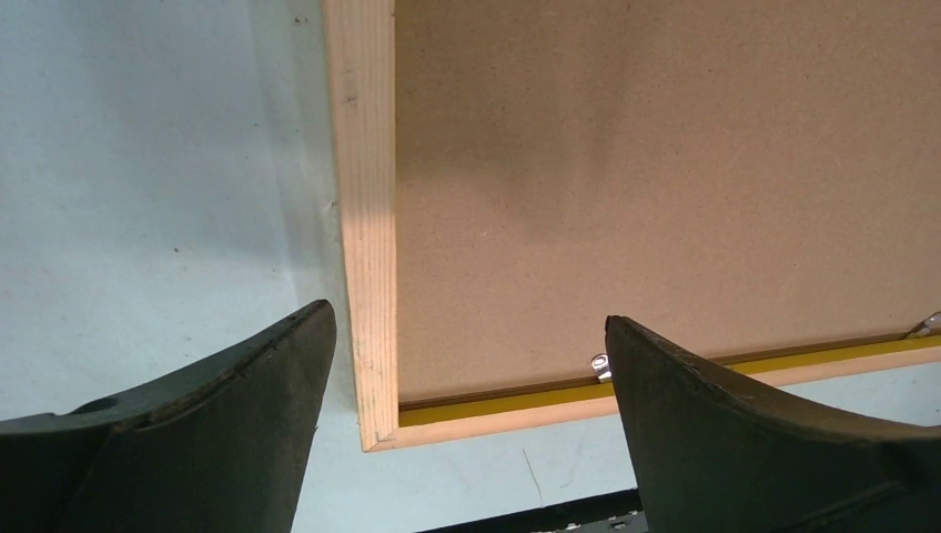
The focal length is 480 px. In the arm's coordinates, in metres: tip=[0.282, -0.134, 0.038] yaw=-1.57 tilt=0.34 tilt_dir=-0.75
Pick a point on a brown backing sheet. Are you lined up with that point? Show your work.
Brown backing sheet: at (671, 154)
Spot straight below the gripper: (449, 273)
Offset right in the image: about 0.079 m
Offset up in the image: about 0.037 m
Image right, in the arm's axes = (cos(yaw), sin(yaw)) = (cos(-1.57), sin(-1.57)) = (0.001, -1.000)
Image up, in the arm's axes = (-sin(yaw), cos(yaw)) = (1.000, 0.001)
Move = offset right * image right + offset up * image up = 0.079 * (0.001, -1.000) + 0.037 * (1.000, 0.001) = (0.037, -0.079) m
Goal = tip + move = (0.282, -0.134) + (0.037, -0.079) = (0.319, -0.213) m
Length of the move = sqrt(0.037^2 + (-0.079)^2) = 0.087 m
Lined up (within 0.02 m)? 0.087 >= 0.02, so no
